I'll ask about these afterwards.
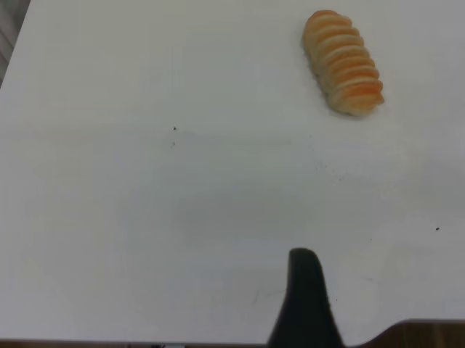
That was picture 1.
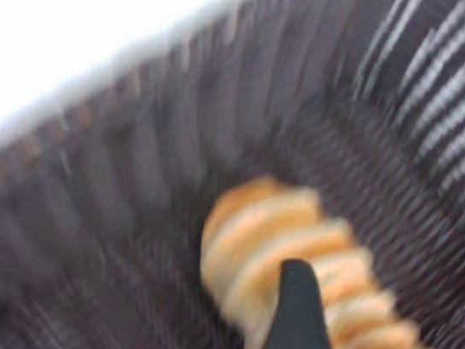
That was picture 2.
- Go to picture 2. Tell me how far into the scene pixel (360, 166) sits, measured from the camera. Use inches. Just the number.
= 12
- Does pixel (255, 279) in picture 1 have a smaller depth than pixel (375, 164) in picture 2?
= No
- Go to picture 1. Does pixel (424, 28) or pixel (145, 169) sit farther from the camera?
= pixel (424, 28)
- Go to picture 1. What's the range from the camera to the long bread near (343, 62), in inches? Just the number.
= 19
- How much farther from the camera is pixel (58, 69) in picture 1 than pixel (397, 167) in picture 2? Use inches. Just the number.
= 9
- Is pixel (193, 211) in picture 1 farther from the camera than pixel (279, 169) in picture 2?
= Yes
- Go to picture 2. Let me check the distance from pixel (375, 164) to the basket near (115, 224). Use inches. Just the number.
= 6
